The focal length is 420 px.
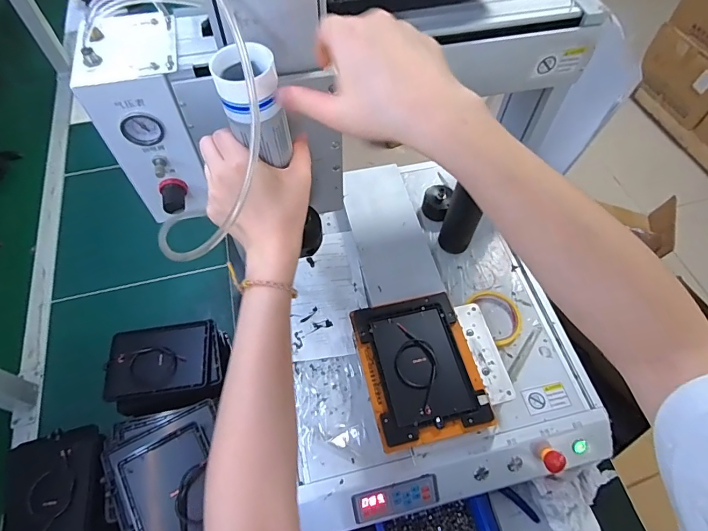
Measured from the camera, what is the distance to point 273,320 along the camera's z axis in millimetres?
341

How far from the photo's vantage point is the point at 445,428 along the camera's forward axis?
551 millimetres

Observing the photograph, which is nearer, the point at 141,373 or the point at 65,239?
the point at 141,373

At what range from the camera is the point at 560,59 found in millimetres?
540

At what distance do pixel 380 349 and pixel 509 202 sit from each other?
373 mm

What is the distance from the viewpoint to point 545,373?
64.7cm

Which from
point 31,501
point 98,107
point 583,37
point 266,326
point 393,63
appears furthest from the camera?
point 31,501

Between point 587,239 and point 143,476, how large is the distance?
65.5cm

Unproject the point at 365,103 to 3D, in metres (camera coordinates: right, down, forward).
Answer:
(0.008, -0.105, 0.273)

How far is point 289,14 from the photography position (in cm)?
34.3

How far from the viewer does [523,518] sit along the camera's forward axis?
0.688m

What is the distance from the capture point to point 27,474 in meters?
0.631

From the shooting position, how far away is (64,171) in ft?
3.560

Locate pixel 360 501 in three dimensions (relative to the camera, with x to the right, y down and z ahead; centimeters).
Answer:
(0.9, 31.8, 56.8)

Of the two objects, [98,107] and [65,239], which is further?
[65,239]

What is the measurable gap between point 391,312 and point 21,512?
612 mm

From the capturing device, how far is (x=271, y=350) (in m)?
0.335

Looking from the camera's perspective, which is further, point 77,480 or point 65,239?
point 65,239

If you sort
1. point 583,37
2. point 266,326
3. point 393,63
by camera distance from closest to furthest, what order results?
1. point 393,63
2. point 266,326
3. point 583,37

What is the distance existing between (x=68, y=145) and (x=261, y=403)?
3.620 feet

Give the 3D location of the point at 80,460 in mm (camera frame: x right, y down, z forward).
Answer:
(-415, 297, 641)

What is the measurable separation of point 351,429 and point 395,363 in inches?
4.46

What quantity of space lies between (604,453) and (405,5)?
653 millimetres
